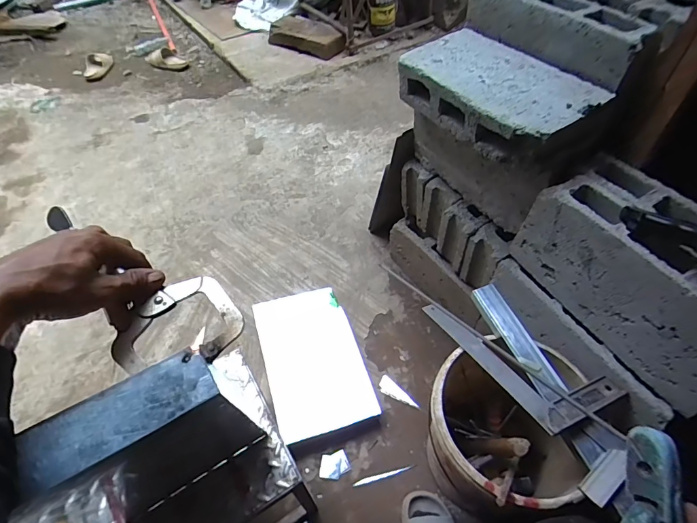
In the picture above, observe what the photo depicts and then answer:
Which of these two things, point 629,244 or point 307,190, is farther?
point 307,190

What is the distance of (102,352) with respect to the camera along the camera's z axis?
118.9cm

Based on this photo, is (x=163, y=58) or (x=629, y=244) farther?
(x=163, y=58)

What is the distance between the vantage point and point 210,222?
1.525 m

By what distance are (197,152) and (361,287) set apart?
3.645ft

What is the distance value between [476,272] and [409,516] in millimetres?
593

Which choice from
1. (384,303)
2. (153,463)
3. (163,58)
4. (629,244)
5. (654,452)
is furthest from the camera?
(163,58)

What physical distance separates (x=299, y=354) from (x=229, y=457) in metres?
0.415

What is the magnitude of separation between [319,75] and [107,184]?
1241 millimetres

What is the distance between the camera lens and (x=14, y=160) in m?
1.805

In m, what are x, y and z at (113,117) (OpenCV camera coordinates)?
(-1.231, -0.751, 2.022)

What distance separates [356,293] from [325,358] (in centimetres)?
27.5

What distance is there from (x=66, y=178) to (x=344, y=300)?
1.409 meters

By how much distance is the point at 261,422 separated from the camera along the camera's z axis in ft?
2.392

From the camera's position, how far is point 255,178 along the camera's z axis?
1.685 meters

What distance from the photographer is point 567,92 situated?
68.4cm

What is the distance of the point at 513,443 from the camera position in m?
0.646

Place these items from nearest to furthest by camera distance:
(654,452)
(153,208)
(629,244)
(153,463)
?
(654,452) < (629,244) < (153,463) < (153,208)

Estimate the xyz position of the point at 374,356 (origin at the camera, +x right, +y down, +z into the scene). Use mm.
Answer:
(78, 284, 1157)

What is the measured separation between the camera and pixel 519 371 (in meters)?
0.730

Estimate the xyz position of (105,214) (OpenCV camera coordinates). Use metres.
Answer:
(-0.984, -0.189, 1.567)

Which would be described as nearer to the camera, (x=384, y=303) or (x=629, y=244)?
(x=629, y=244)

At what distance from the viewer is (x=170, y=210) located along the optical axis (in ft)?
5.172
